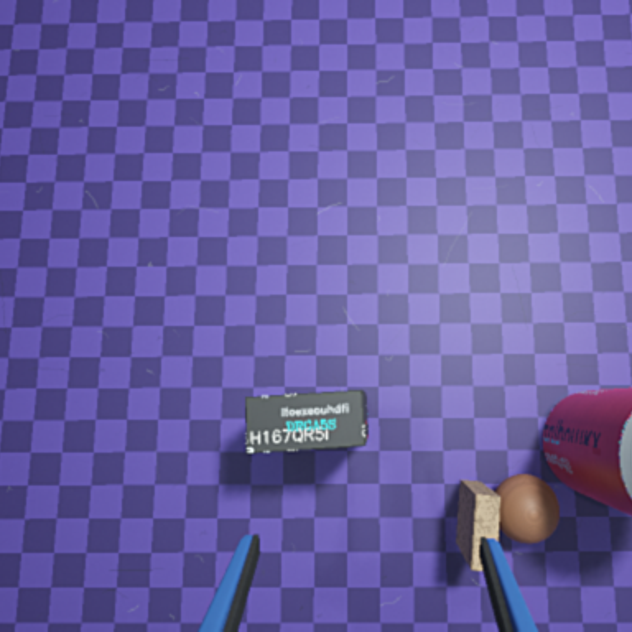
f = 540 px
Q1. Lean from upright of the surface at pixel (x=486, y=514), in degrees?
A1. 90

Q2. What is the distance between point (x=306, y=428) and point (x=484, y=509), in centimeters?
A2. 11

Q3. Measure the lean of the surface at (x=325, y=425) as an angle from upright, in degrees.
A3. 90

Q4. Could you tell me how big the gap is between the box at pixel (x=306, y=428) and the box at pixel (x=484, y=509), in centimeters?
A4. 7

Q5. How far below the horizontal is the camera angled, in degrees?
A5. 79

